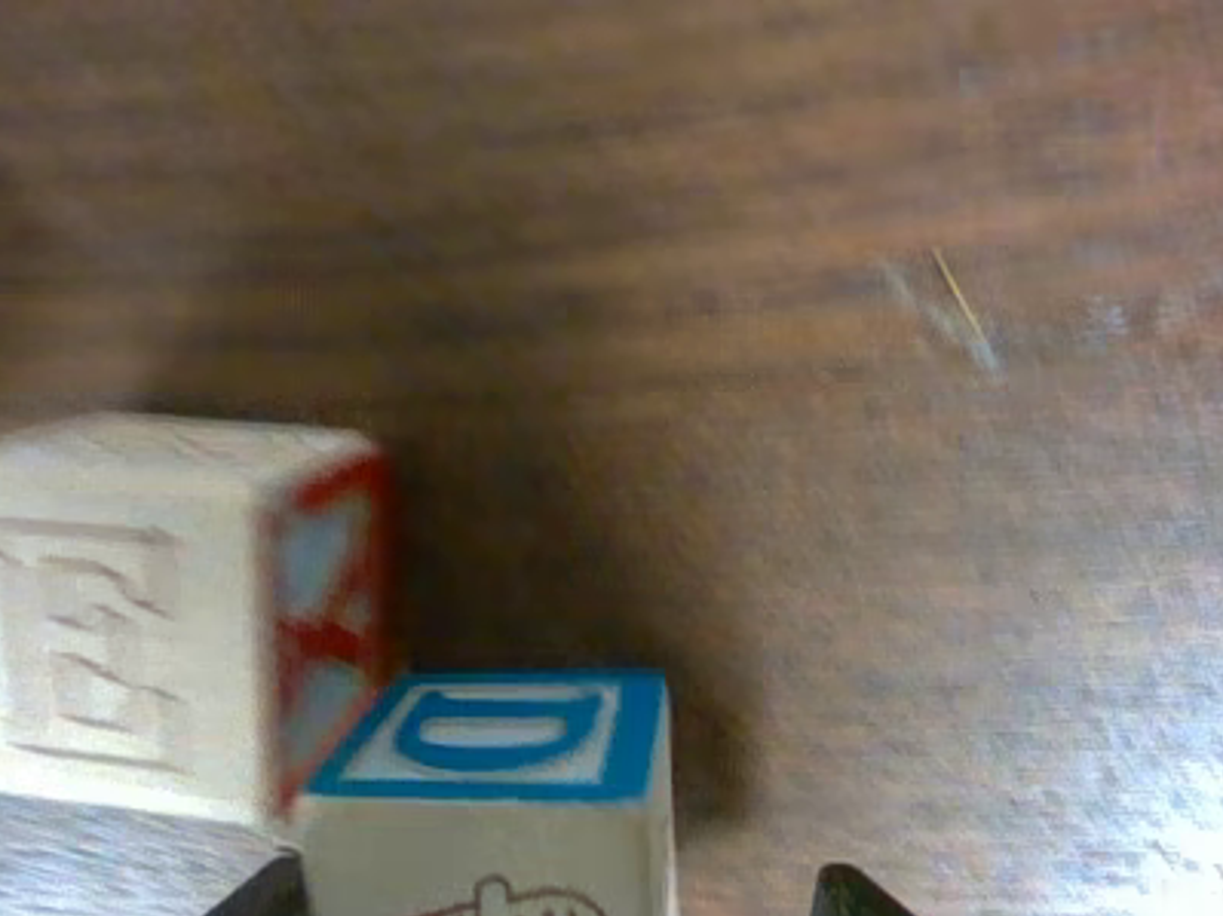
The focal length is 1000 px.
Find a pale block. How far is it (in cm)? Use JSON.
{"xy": [488, 853], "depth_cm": 8.0}
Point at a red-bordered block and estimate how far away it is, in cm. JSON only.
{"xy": [332, 525], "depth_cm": 9.6}
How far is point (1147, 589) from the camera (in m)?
0.101
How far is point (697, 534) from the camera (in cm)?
10.7
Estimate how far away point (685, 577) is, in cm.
10.8
